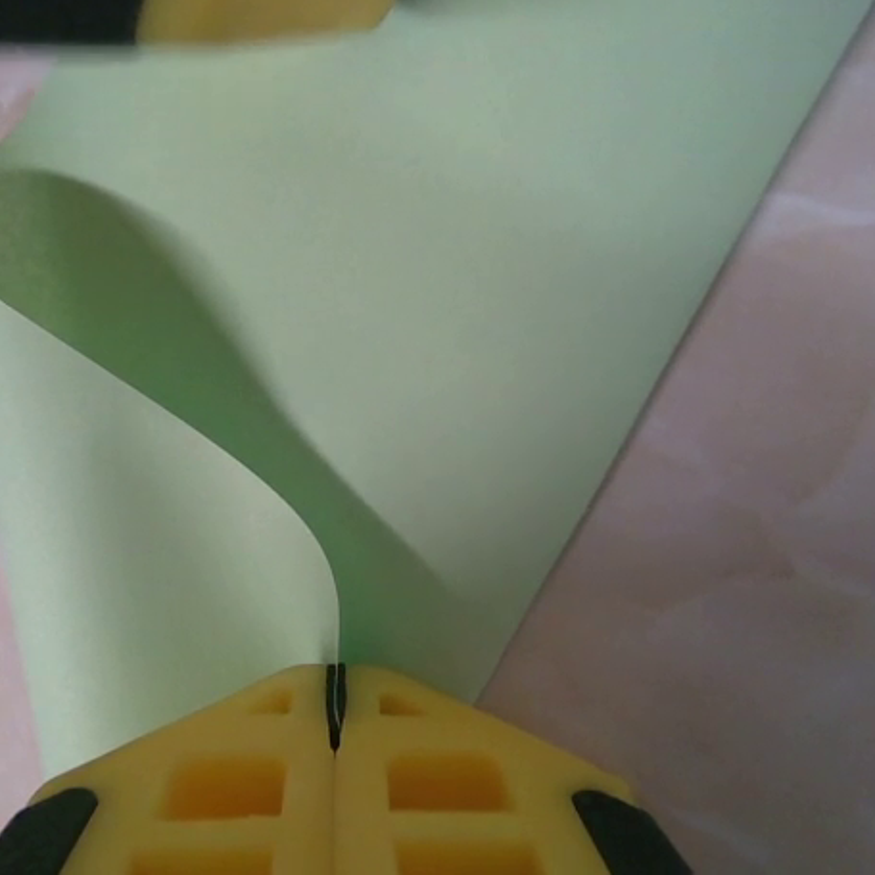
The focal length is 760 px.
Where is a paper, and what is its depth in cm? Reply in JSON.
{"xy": [365, 290], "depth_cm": 9.3}
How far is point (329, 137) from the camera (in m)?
0.094
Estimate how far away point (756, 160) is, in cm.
7.5
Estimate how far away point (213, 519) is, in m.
0.102
